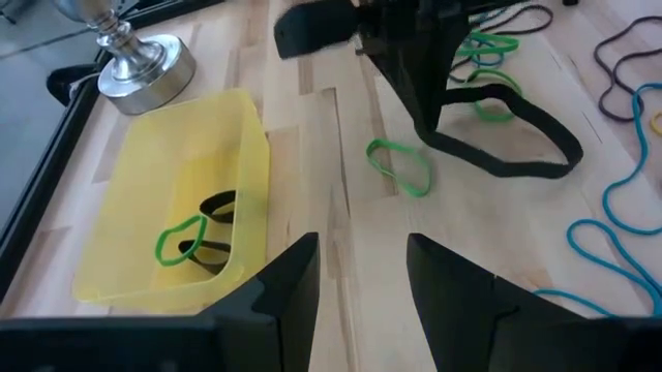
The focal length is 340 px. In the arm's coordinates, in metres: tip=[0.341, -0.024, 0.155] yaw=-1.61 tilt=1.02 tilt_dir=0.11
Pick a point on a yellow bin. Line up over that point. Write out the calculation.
Yellow bin: at (177, 238)
Spot straight below the gripper: (400, 348)
Gap right in the image ≈ -0.198 m
Gap up in the image ≈ 0.105 m
Image right, in the arm's axes = (cos(yaw), sin(yaw)) = (cos(-1.61), sin(-1.61)) = (-0.039, -0.999)
Image up, in the arm's axes = (-sin(yaw), cos(yaw)) = (0.999, -0.039)
Move = gap right × image right + gap up × image up = -0.198 × (-0.039, -0.999) + 0.105 × (0.999, -0.039) = (0.113, 0.194) m
New position = tip + move = (0.341, -0.024) + (0.113, 0.194) = (0.454, 0.170) m
Length of the move = √(0.113² + 0.194²) = 0.225 m
Lined up before moving (within 0.02 m)? 0.225 ≥ 0.02, so no
